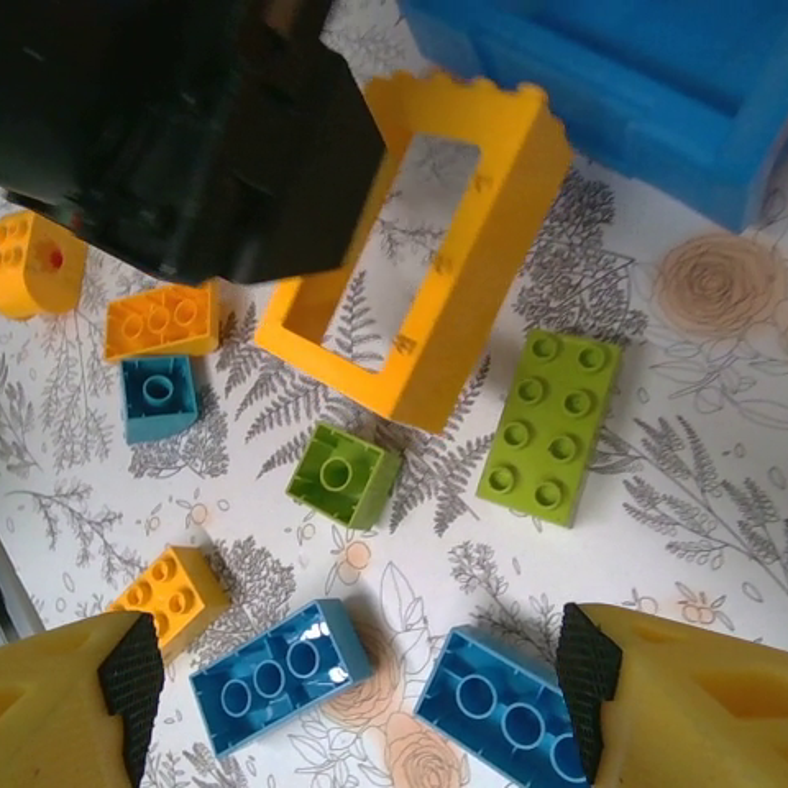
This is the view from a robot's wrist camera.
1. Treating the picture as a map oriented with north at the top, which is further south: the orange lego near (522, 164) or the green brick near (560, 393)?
the green brick
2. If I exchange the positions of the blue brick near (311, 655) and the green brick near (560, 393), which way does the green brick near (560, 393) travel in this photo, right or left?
left
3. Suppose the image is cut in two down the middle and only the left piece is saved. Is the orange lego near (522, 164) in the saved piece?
no
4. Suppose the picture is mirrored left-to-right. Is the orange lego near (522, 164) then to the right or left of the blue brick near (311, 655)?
left
